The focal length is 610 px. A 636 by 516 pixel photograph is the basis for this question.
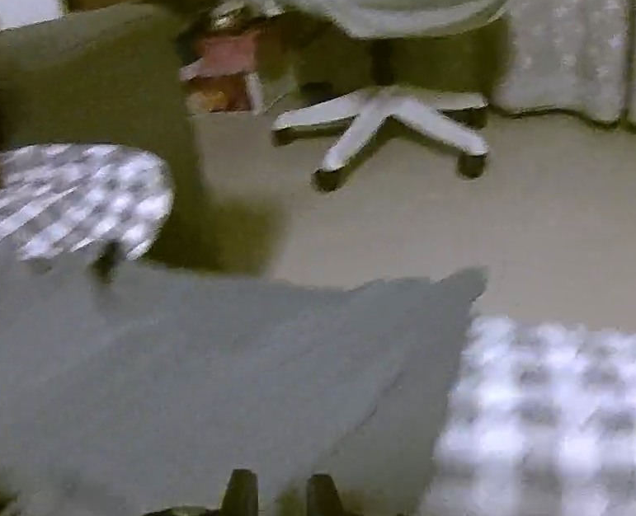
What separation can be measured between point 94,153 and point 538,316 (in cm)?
70.7

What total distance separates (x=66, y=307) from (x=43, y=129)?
1.056ft

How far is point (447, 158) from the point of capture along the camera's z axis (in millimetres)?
1421

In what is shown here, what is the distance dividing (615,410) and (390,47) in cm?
133.2

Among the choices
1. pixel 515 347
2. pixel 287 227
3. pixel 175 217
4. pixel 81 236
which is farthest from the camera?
pixel 287 227

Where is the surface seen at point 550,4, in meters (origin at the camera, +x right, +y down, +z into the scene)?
(0.619, -0.687, 1.449)

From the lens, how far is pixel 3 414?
0.860 feet

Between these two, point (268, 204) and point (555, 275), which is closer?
point (555, 275)

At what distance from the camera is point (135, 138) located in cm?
61.3

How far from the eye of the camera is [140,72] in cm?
60.4

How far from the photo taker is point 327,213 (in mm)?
1249

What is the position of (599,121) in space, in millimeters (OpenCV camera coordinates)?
(772, -392, 1534)

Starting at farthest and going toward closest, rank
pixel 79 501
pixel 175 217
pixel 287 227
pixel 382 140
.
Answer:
pixel 382 140, pixel 287 227, pixel 175 217, pixel 79 501

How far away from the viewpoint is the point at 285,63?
1.825m

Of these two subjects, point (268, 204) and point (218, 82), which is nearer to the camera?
point (268, 204)

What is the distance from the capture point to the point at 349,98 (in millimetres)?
1483

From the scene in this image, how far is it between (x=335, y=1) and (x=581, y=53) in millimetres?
781

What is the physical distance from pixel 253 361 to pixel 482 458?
113mm

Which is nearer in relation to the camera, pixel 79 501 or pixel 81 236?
pixel 79 501

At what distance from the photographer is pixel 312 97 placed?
71.34 inches

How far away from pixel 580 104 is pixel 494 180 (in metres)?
0.481

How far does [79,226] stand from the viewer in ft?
1.738

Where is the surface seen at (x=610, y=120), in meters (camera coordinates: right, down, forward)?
(0.799, -0.394, 1.514)
